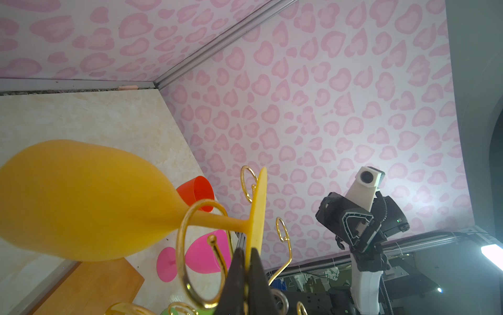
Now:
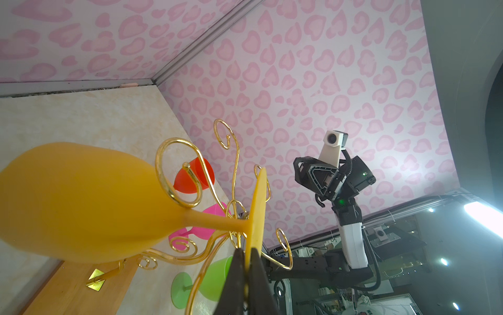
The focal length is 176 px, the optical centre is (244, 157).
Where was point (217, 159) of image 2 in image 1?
[217, 172]
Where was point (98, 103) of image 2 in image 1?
[89, 107]
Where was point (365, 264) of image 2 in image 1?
[377, 312]
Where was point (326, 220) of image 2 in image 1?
[328, 246]
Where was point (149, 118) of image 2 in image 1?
[147, 125]
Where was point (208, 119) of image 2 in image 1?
[211, 129]
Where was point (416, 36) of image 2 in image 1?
[440, 63]
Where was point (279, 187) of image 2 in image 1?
[281, 207]
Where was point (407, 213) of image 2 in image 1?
[417, 247]
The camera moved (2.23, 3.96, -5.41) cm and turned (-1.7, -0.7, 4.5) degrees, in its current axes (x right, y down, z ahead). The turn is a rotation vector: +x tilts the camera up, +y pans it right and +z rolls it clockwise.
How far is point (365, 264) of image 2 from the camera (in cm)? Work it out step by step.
Match in image 1: (377, 312)
Lens distortion: small, but non-square pixels can throw off triangulation
Estimated depth ≈ 52.5 cm
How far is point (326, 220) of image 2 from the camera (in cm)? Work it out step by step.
Match in image 1: (328, 246)
Lens distortion: small, but non-square pixels can throw off triangulation
Estimated depth ≈ 92.5 cm
